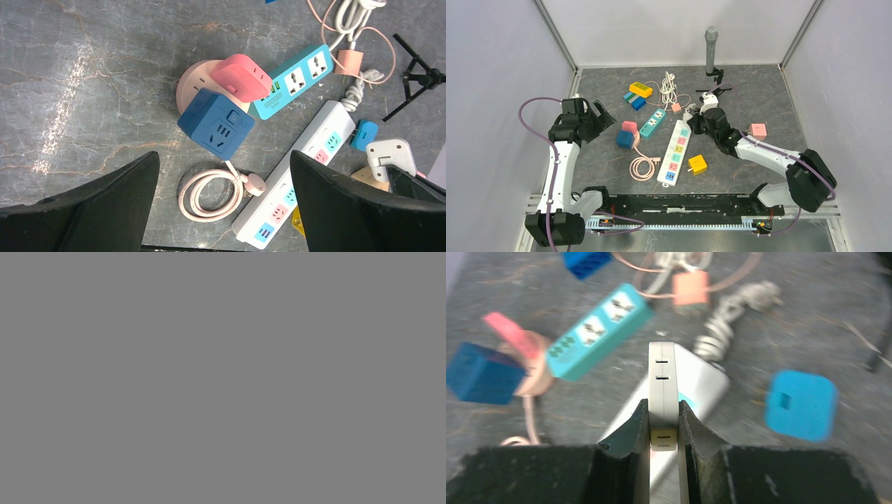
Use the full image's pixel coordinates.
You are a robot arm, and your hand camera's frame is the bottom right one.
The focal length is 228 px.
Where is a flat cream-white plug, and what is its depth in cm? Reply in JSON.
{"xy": [662, 378], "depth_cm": 12.9}
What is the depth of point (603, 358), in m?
0.32
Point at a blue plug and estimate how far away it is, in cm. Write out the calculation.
Pixel: (801, 404)
Opposite edges: (794, 436), (808, 373)
Apparent span = √((808 − 794)² + (436 − 373)²) = 65 px
True span ≈ 6.5 cm
Depth = focal length × true span / apparent span = 228 × 6.5 / 65 = 22.8 cm
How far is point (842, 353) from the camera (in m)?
0.24
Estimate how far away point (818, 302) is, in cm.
25.3
